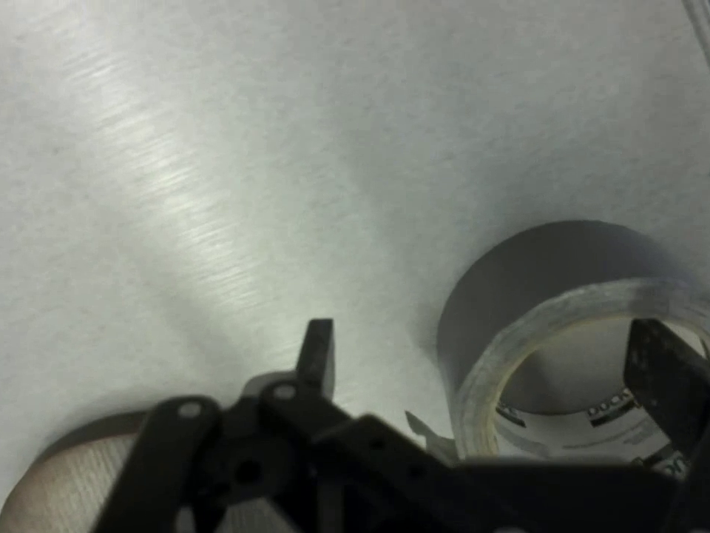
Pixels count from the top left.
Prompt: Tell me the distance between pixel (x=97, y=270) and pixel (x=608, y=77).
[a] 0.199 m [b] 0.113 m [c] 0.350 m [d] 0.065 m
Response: a

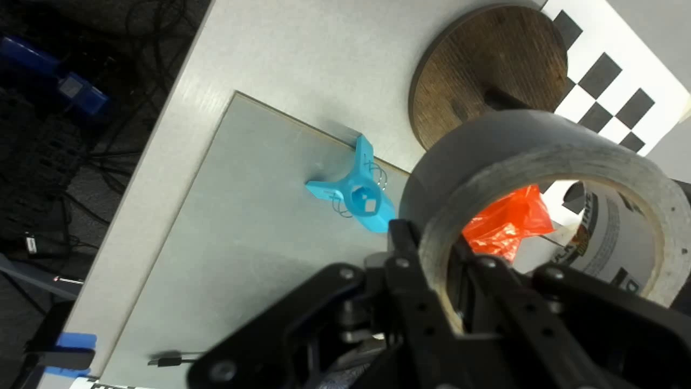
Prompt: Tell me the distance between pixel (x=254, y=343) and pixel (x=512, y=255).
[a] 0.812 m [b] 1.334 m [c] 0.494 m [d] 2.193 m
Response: c

